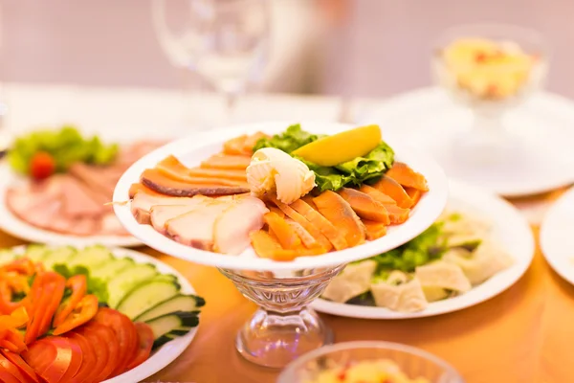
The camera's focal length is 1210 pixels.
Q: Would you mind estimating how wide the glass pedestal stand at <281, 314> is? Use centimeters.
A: ~10 centimetres
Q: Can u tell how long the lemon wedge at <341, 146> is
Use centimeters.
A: ~6 centimetres
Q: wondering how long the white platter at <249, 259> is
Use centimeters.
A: ~23 centimetres
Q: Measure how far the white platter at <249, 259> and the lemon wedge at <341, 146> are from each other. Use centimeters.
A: ~14 centimetres
